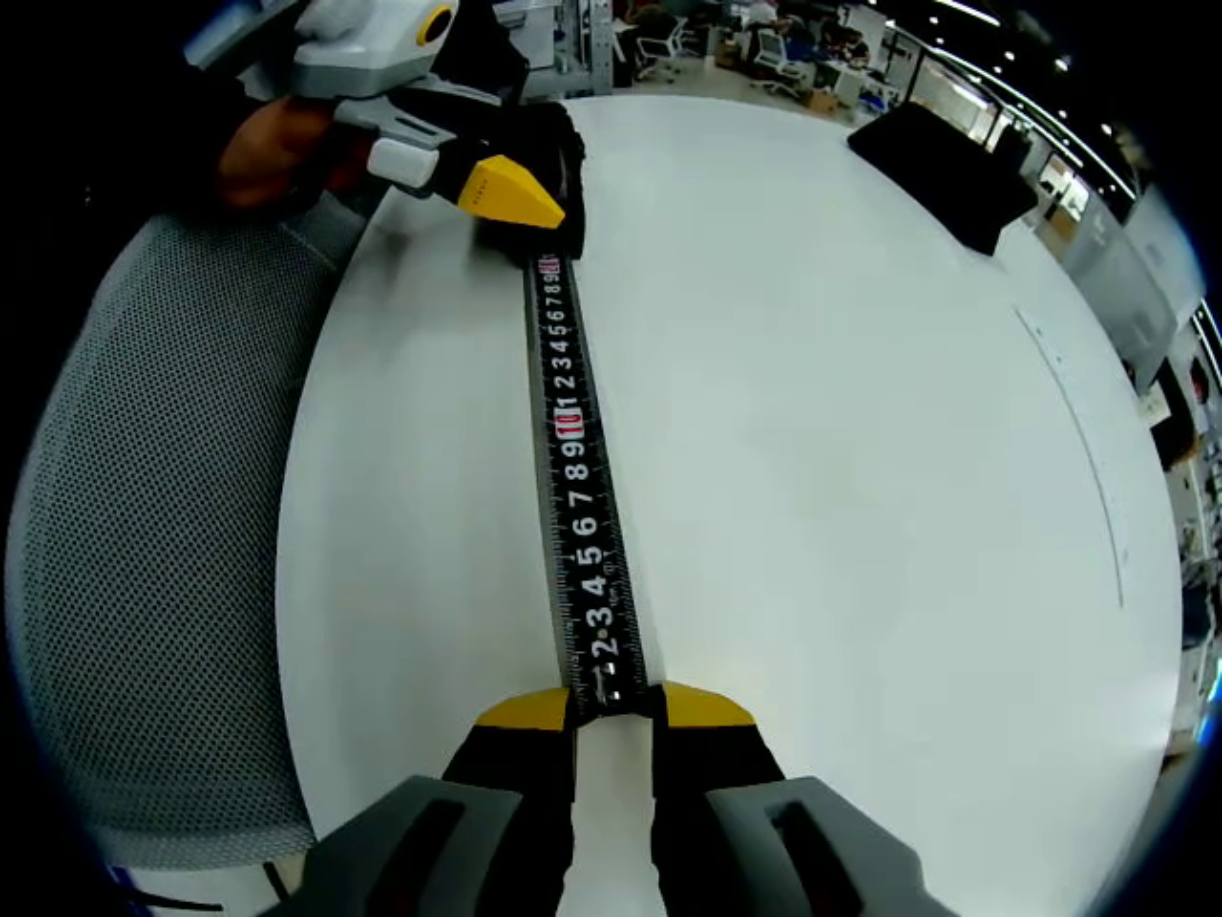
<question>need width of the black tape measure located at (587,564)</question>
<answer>2.3 cm</answer>
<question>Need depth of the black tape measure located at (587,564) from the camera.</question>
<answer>12.1 cm</answer>
